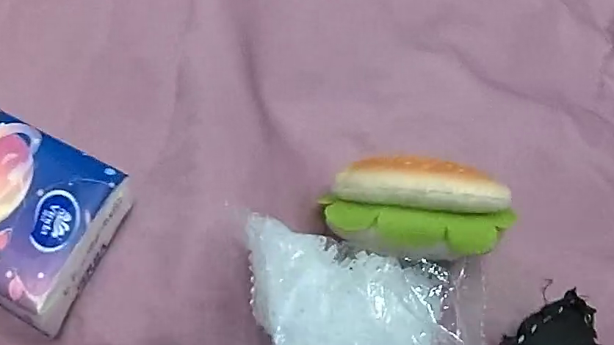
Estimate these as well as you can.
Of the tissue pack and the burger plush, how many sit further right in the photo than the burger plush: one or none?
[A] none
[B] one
[A]
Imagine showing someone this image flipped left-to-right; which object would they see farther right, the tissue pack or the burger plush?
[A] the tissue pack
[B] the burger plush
[A]
